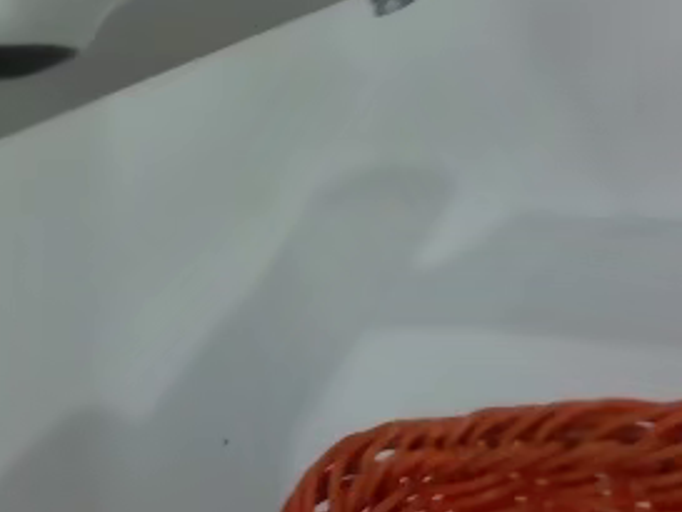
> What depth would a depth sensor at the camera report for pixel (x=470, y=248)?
roughly 56.5 cm
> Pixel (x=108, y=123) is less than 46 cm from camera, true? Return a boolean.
false
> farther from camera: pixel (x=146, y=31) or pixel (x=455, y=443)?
pixel (x=146, y=31)
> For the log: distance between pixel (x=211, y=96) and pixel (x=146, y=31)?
roughly 10.2 cm
